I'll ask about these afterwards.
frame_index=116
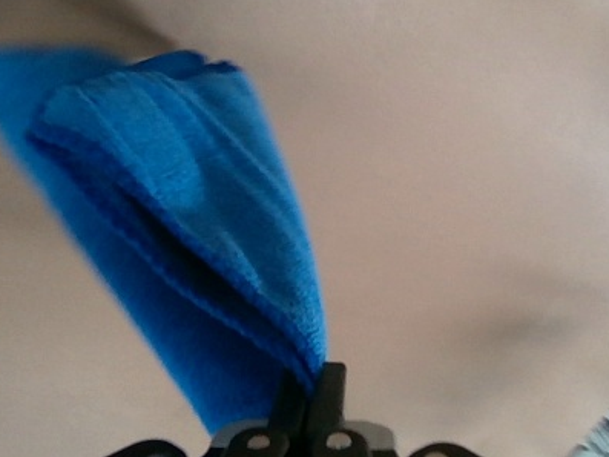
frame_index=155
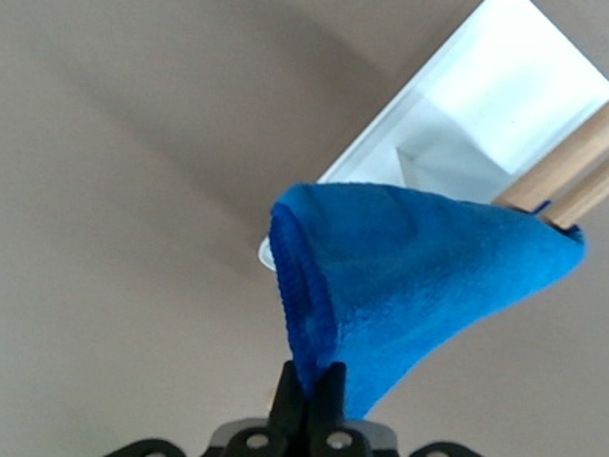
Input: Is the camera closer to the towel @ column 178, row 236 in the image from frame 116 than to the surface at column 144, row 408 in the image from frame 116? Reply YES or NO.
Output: YES
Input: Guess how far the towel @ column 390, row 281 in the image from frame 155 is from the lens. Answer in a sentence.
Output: From the lens, the towel @ column 390, row 281 in the image from frame 155 is about 16.5 cm away.
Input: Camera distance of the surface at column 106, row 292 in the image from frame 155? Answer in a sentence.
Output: The camera's distance to the surface at column 106, row 292 in the image from frame 155 comes out to 44.7 cm.
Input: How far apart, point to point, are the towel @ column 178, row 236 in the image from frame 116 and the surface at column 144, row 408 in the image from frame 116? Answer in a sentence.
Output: The distance separating the towel @ column 178, row 236 in the image from frame 116 and the surface at column 144, row 408 in the image from frame 116 is roughly 51.4 cm.
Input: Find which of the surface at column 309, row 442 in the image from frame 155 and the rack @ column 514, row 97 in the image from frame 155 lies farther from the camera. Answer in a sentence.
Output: Between the surface at column 309, row 442 in the image from frame 155 and the rack @ column 514, row 97 in the image from frame 155, the greater distance from the camera belongs to the rack @ column 514, row 97 in the image from frame 155.
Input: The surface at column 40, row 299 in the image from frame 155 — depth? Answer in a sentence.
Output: From the lens, the surface at column 40, row 299 in the image from frame 155 is about 45.1 cm away.
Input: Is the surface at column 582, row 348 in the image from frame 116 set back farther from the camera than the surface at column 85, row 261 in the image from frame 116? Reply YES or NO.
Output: YES
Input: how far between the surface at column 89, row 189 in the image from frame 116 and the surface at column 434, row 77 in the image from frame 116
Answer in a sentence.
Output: The direct distance between the surface at column 89, row 189 in the image from frame 116 and the surface at column 434, row 77 in the image from frame 116 works out to 42.3 cm.
